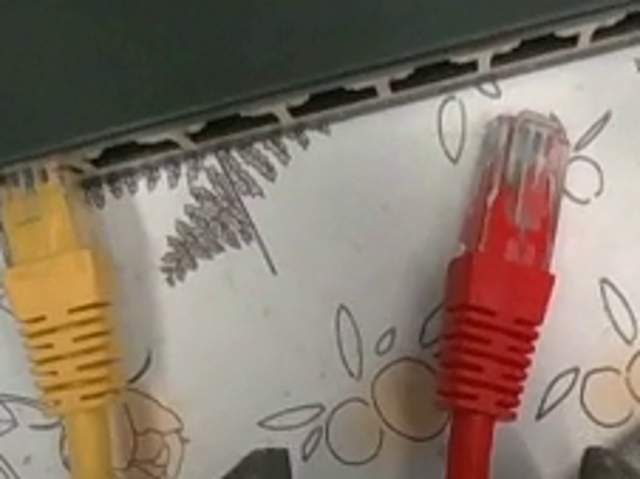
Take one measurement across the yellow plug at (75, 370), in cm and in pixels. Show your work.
Actual size ≈ 1.2 cm
Opposite edges: (35, 380), (120, 360)
Size in pixels = √((120 - 35)² + (380 - 360)²) = 87 px
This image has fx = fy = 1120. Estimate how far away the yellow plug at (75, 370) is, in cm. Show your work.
Depth = focal length · actual size / size in pixels = 1120 · 1.2 / 87 = 15.4 cm
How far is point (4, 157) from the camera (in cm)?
14.5
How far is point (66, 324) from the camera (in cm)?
15.2
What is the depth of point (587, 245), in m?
0.167
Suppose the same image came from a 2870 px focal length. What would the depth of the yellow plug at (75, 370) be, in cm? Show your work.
Depth = focal length · actual size / size in pixels = 2870 · 1.2 / 87 = 39.6 cm
